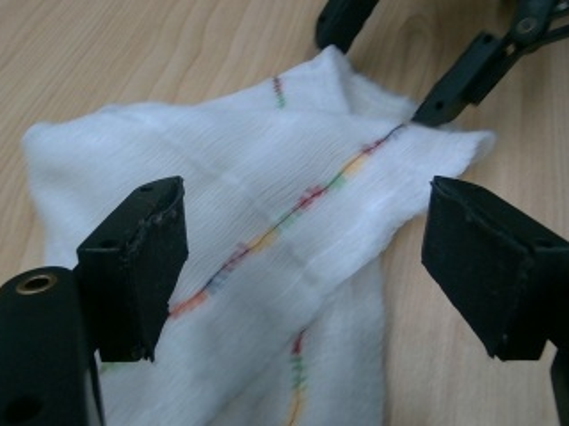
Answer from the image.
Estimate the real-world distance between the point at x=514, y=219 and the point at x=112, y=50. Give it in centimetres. 21.9 centimetres
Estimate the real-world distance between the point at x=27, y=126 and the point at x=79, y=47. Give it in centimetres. 6.1 centimetres
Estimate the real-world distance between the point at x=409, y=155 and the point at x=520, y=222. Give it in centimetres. 5.8 centimetres
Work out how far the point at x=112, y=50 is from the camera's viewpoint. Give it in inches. 8.4 inches
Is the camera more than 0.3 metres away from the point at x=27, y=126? no
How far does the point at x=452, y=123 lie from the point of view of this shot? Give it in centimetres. 17.9 centimetres
